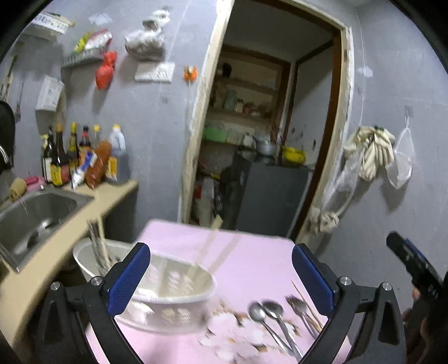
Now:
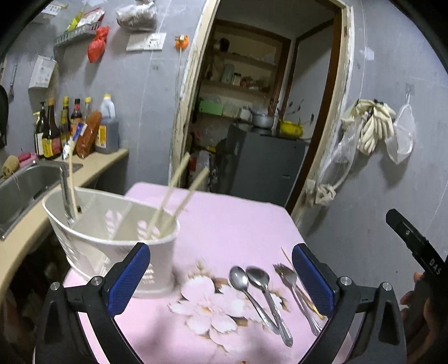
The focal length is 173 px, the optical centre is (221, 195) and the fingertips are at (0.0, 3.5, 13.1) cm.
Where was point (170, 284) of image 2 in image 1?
[199, 322]
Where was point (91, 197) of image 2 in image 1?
[123, 251]
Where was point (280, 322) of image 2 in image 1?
[294, 346]
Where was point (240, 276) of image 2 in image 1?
[258, 310]
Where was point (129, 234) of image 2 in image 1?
[163, 285]
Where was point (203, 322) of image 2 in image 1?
[230, 351]
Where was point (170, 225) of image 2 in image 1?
[205, 280]
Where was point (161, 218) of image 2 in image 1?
[196, 273]
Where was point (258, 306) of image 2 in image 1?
[274, 333]
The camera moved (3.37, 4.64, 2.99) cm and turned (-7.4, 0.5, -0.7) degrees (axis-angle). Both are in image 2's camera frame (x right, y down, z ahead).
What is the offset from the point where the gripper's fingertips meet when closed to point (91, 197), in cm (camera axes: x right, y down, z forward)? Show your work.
In image 1: (123, 251)
Lens distortion: too large to triangulate
Depth by eye ≈ 18.1 cm
Right of the camera ≈ -17.1 cm
Down from the camera ≈ 0.3 cm
From the fingertips = (right, down, depth) − fingertips = (-17.1, 0.3, 18.1) − (0.0, 3.5, 13.1) = (-17.1, -3.2, 5.0) cm
Between the fingers? no
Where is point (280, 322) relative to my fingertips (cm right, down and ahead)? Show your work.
In image 1: (294, 346)
Lens distortion: too large to triangulate
Depth by eye ≈ 19.7 cm
Right of the camera ≈ 9.0 cm
Down from the camera ≈ 19.2 cm
From the fingertips = (right, down, depth) − fingertips = (9.0, 19.2, 19.7) − (0.0, 3.5, 13.1) = (9.0, 15.7, 6.6) cm
Between the fingers? no
